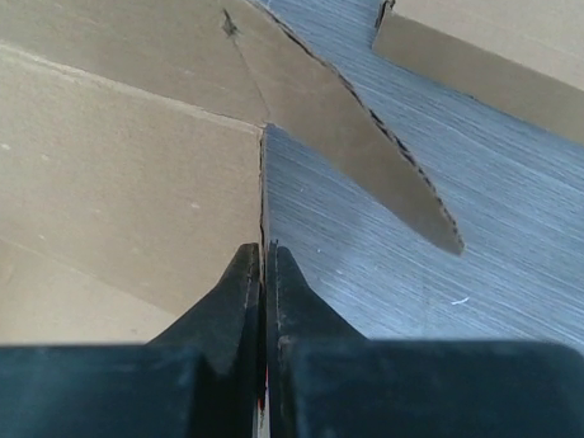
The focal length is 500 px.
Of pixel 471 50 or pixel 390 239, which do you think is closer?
pixel 471 50

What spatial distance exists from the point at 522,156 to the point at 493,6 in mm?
113

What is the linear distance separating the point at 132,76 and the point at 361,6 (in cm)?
26.9

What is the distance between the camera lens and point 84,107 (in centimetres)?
16.2

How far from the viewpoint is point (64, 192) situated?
0.217m

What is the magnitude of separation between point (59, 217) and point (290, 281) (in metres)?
0.177

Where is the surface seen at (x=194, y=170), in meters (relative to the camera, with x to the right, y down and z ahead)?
(-0.032, -0.016, 0.163)

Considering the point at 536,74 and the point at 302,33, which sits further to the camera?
the point at 302,33

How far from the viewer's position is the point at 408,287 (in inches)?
14.52

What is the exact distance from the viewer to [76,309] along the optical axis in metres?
0.373

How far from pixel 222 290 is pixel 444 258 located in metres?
0.291

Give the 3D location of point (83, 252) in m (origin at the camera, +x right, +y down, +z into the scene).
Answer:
(-0.113, 0.018, 0.265)

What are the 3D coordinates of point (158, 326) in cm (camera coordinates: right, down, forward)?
(-9.8, 7.9, 36.5)

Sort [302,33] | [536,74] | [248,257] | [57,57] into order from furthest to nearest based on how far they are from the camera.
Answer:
[302,33] → [536,74] → [57,57] → [248,257]

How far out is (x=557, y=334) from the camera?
1.197ft

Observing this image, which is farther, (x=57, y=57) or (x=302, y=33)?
(x=302, y=33)

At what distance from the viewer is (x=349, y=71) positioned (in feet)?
1.199

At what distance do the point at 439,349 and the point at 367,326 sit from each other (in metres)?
0.346

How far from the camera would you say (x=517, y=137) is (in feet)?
1.187

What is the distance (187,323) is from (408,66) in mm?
317

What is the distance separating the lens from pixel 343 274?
37.1cm

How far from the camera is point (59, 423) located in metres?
0.031

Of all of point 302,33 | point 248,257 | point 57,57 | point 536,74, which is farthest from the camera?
point 302,33
